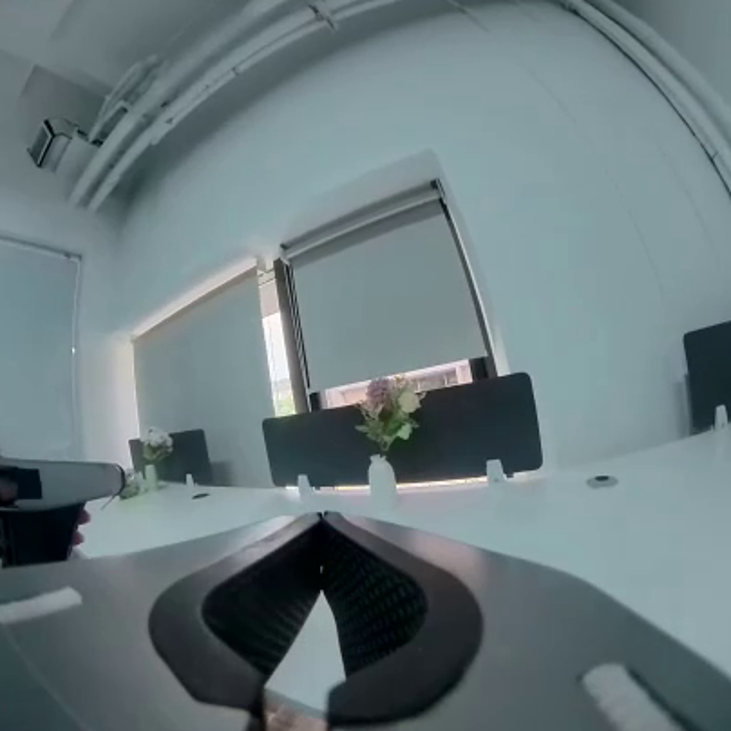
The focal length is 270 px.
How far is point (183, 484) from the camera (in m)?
1.13
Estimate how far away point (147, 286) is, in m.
1.41
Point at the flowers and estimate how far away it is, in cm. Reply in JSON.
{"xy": [386, 413], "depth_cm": 57.3}
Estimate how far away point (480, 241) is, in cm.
65.8
